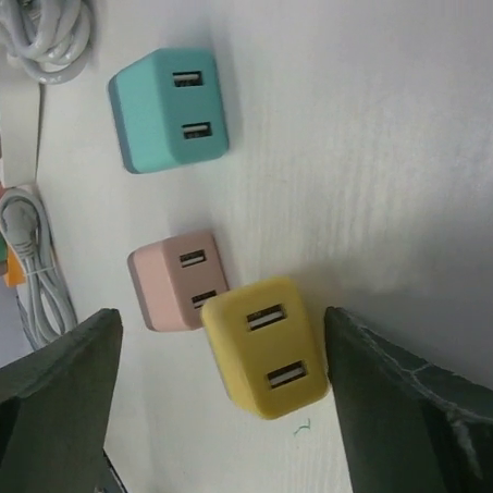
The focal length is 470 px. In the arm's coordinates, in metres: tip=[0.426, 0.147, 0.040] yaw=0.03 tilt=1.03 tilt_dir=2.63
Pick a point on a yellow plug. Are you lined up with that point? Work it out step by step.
Yellow plug: pixel (256, 318)
Where the gripper would land if it went straight down: (229, 312)
Gap right in the picture ~ 0.005 m
Gap up in the picture ~ -0.002 m
Picture right, in the arm's axes = (cos(yaw), sin(yaw)) = (cos(0.03), sin(0.03)) = (1.000, 0.030)
Picture up, in the arm's axes = (-sin(yaw), cos(yaw)) = (-0.030, 1.000)
Move = gap right * picture right + gap up * picture up = 0.005 * (1.000, 0.030) + (-0.002) * (-0.030, 1.000) = (0.005, -0.002) m
New position = tip + move = (0.426, 0.147) + (0.005, -0.002) = (0.431, 0.145) m
Length of the move = sqrt(0.005**2 + (-0.002)**2) = 0.005 m
Lined up (within 0.02 m)? 0.005 < 0.02, so yes
